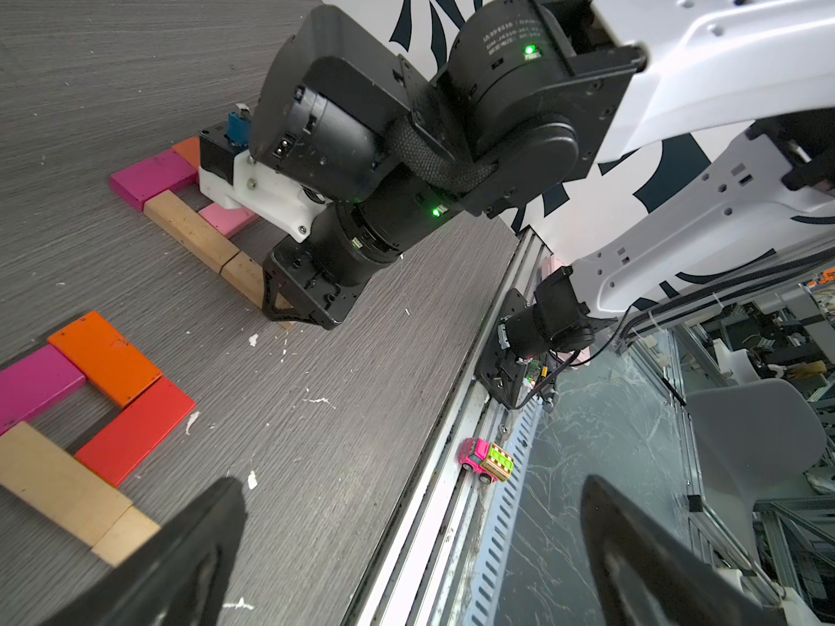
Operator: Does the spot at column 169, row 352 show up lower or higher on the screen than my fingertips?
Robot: higher
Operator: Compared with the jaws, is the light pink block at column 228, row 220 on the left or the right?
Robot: left
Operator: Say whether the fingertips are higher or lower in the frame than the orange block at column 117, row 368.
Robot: lower
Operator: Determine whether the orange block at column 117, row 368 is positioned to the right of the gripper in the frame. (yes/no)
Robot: no
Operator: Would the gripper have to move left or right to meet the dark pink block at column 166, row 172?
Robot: left
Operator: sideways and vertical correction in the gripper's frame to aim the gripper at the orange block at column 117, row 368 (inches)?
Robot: left: 7.5 in, down: 2.2 in
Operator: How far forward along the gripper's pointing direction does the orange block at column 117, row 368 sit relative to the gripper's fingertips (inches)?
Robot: 5.0 in
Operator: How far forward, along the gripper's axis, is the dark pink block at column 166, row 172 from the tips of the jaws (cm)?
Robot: 26.3 cm
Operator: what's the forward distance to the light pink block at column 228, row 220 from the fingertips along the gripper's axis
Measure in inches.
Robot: 10.3 in
